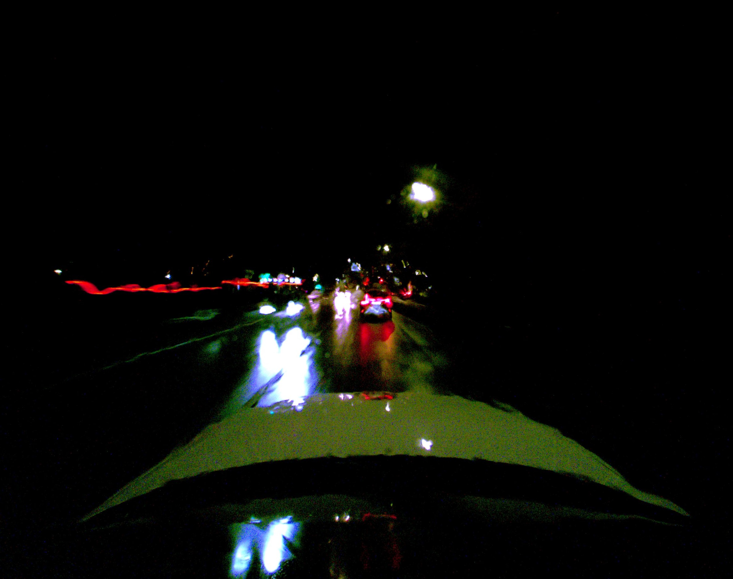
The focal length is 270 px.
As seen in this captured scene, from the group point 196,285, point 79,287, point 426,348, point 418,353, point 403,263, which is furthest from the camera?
point 403,263

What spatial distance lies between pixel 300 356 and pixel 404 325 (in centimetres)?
619

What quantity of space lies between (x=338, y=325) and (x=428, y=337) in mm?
4392

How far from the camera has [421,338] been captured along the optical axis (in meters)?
8.71

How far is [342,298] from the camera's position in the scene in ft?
156

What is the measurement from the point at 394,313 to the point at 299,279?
6236 cm

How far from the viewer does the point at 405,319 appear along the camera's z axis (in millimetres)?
14321

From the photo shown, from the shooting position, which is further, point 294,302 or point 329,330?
point 294,302

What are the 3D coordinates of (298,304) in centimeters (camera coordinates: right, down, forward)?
(-360, 78, 1354)

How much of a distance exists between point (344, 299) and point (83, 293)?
37.9 meters

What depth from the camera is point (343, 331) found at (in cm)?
1029

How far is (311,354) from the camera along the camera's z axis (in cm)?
678

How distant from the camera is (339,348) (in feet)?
23.6

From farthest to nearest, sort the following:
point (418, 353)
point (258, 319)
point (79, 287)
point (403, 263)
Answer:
point (403, 263) → point (258, 319) → point (79, 287) → point (418, 353)

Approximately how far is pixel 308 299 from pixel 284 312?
5.78 ft

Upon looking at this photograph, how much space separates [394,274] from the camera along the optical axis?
34.5 m

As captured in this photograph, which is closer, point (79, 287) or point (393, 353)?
point (393, 353)

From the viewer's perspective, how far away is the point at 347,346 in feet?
24.4

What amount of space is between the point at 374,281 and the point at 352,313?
22247mm

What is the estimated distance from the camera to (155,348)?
701 centimetres

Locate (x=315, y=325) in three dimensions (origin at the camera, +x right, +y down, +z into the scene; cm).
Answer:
(-246, 164, 1197)

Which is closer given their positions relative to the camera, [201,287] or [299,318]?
[299,318]

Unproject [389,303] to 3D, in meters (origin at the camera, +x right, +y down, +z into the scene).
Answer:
(0.90, 0.75, 13.71)
